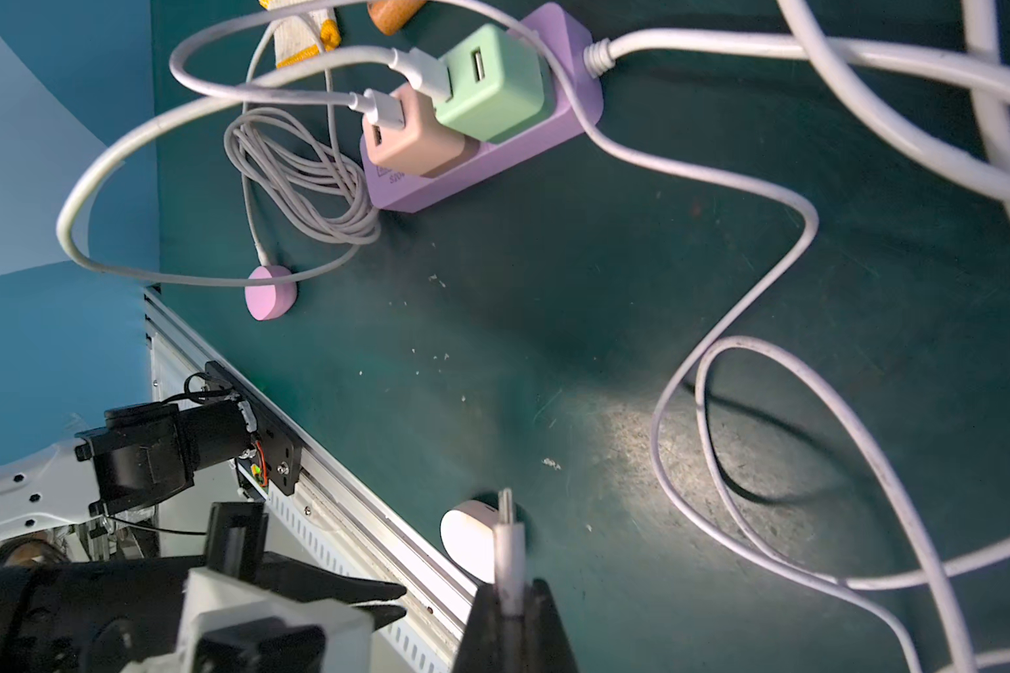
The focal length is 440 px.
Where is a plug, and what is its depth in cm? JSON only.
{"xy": [500, 100], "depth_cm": 19.6}
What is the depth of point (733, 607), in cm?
23.4
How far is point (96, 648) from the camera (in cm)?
16.3
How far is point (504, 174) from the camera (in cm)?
27.5
